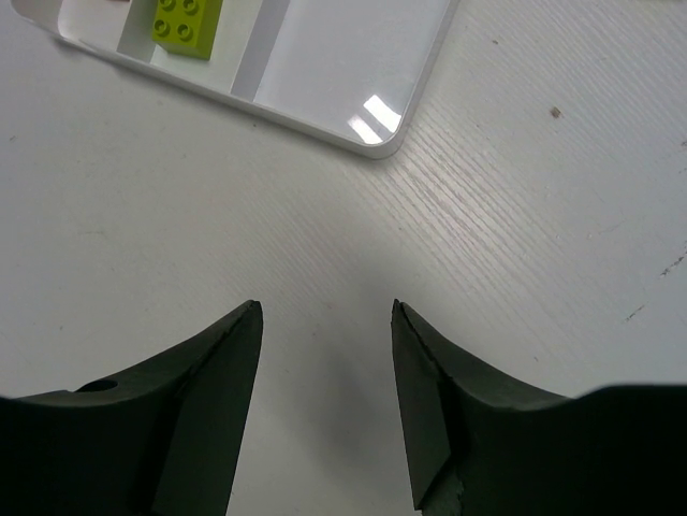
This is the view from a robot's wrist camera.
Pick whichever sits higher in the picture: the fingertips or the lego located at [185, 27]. the lego located at [185, 27]
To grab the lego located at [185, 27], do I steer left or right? left
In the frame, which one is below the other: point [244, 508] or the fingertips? point [244, 508]
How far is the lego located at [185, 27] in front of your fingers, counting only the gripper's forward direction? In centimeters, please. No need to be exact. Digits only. 20
